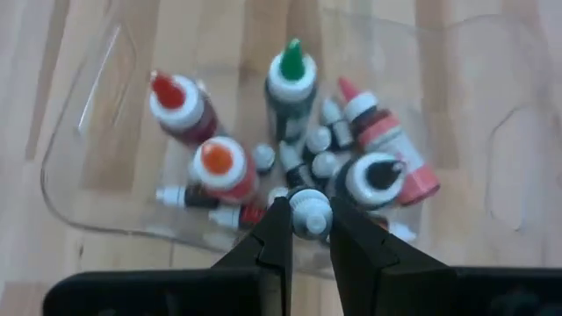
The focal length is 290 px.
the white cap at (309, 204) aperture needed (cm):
1.3
